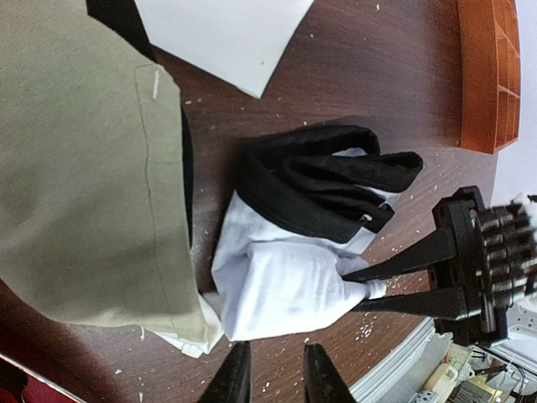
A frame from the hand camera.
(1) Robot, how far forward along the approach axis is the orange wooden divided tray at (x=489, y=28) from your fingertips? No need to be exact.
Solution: Around 9 in forward.
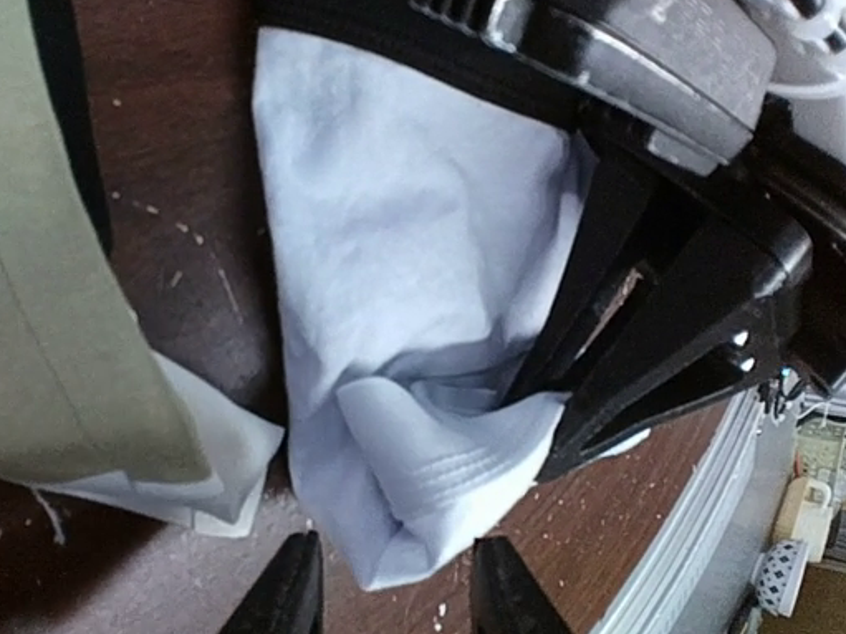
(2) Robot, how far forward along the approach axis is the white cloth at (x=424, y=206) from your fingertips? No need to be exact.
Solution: Around 2 in forward.
